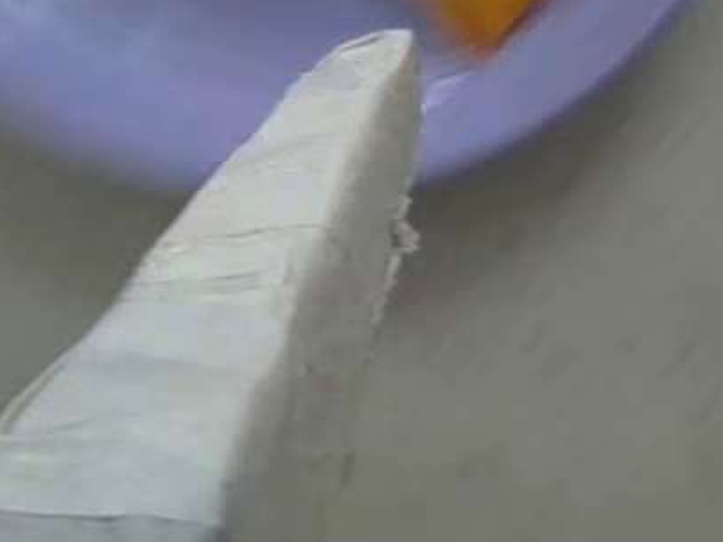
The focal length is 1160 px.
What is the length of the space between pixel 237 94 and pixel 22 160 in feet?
0.21

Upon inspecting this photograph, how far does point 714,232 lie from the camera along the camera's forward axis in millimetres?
242

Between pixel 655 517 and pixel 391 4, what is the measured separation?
0.14 metres

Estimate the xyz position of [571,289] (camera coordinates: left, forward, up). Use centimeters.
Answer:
(-4.7, 26.1, -0.5)

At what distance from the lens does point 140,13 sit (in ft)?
0.83

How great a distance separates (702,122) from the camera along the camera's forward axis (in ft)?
0.76

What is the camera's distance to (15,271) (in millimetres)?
306

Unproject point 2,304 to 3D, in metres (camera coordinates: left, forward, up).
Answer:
(0.083, 0.312, -0.007)

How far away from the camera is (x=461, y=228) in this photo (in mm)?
263

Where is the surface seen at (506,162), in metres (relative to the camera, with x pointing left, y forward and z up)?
(-0.031, 0.251, 0.023)

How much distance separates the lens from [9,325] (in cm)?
31.4

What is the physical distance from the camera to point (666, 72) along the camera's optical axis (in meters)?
0.23

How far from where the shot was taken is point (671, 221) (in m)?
0.24

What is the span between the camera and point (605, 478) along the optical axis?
0.28m
